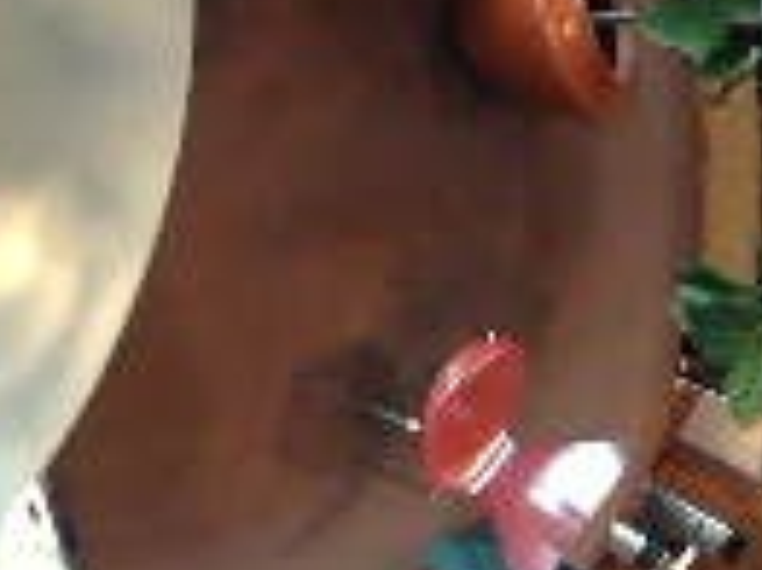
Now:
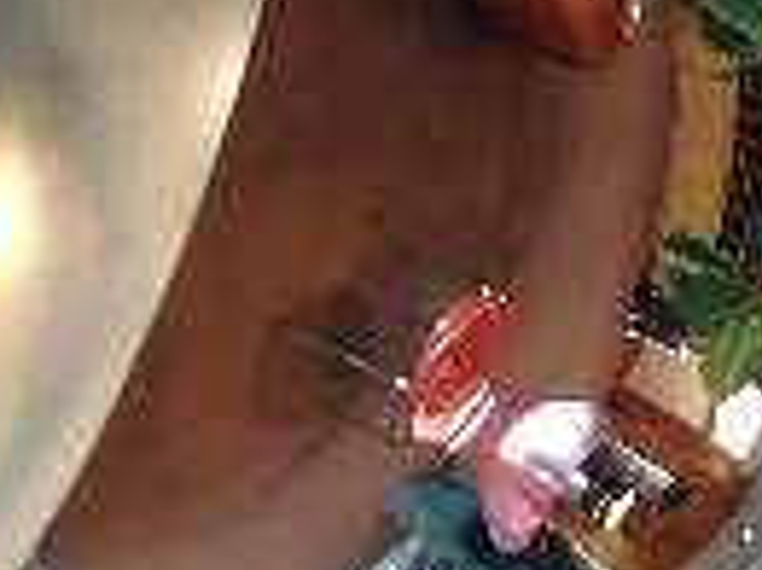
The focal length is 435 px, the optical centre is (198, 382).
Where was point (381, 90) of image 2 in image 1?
[390, 158]
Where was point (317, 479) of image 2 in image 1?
[351, 529]
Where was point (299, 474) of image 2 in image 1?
[332, 522]
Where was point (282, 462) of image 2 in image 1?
[314, 509]
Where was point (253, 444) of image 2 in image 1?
[284, 490]
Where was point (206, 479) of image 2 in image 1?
[240, 522]
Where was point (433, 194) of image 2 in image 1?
[450, 250]
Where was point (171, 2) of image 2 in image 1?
[131, 154]
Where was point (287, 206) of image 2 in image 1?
[308, 267]
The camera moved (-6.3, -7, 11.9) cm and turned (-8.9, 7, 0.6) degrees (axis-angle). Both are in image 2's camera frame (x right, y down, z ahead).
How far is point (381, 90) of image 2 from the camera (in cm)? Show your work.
Same point in image 1: (390, 158)
Lens distortion: too large to triangulate
Estimated depth: about 100.4 cm
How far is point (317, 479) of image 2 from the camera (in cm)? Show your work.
Same point in image 1: (351, 529)
Lens distortion: too large to triangulate
Estimated depth: about 172.9 cm
